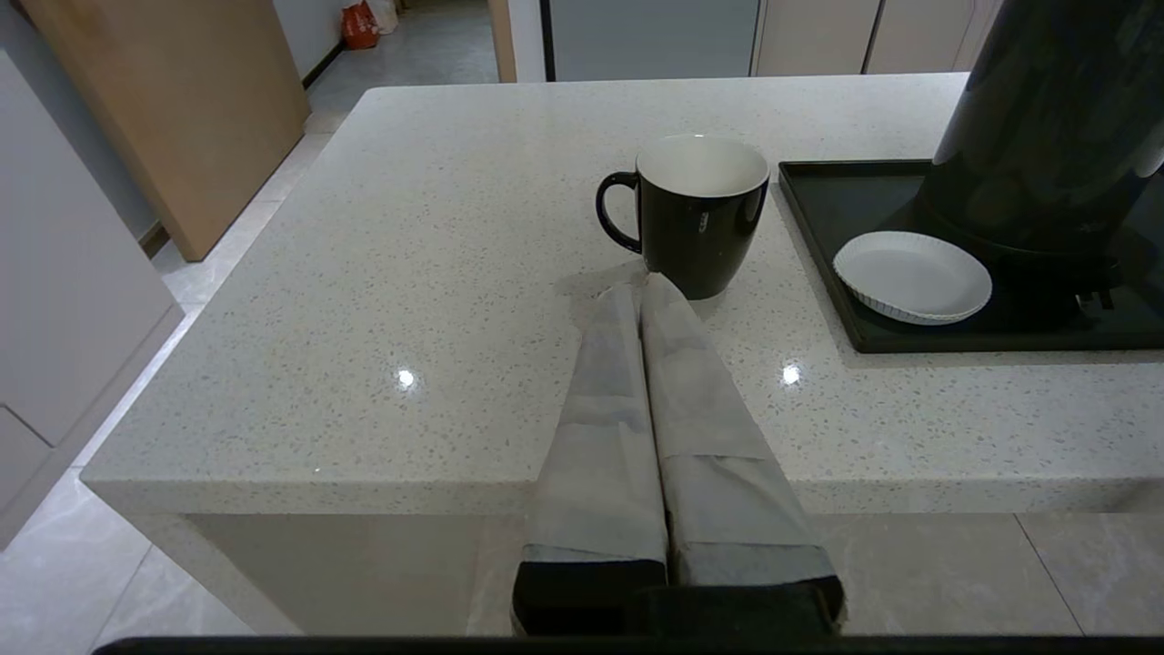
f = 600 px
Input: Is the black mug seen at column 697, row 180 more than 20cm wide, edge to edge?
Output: No
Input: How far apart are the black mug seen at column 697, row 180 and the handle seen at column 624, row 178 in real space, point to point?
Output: Roughly 6.3cm.
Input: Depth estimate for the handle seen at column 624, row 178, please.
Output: 42.5cm, roughly.
